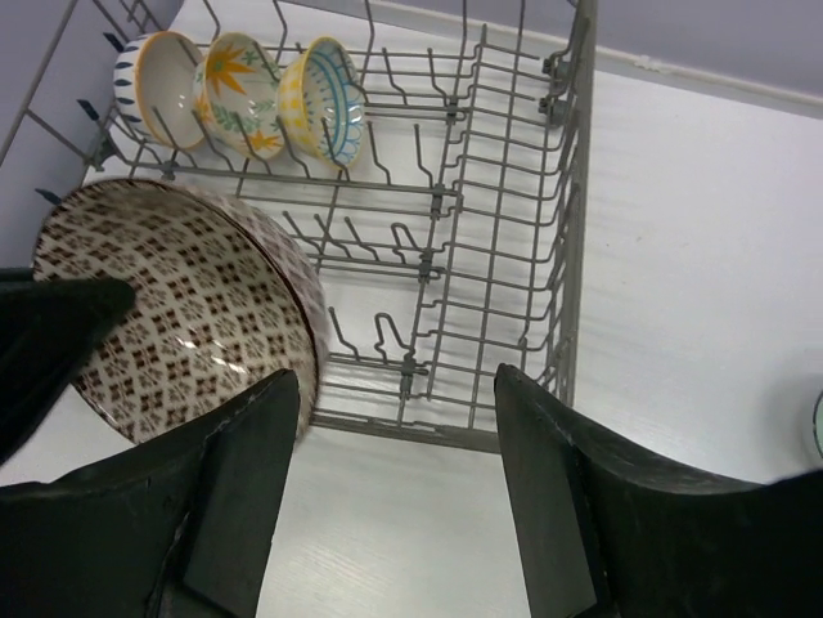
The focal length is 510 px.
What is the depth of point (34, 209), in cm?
59.7
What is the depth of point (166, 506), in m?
0.071
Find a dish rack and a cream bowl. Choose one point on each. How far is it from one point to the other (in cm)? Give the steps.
Dish rack: at (444, 243), depth ≈ 48.8 cm
Cream bowl: at (156, 67), depth ≈ 49.0 cm
Difference across the image ≈ 32.9 cm
Depth difference = 49.0 − 48.8 = 0.2 cm
Straight-line distance = √(difference across the image² + depth difference²) = √(32.9² + 0.2²) = 32.9 cm
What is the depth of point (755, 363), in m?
0.470
